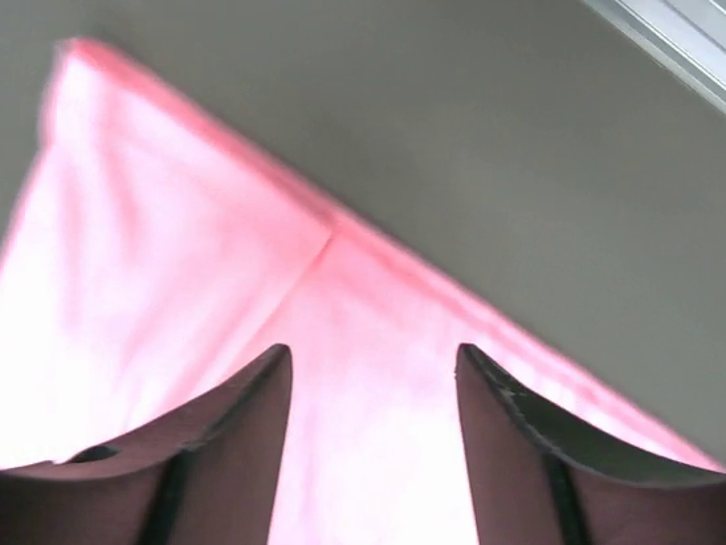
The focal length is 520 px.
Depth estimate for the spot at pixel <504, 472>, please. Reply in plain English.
The spot at pixel <504, 472> lies at roughly 93 mm from the camera.
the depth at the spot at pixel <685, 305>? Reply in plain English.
The camera sees the spot at pixel <685, 305> at a depth of 191 mm.
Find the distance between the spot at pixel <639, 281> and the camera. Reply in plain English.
The spot at pixel <639, 281> lies at roughly 192 mm from the camera.
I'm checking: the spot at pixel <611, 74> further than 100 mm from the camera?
Yes.
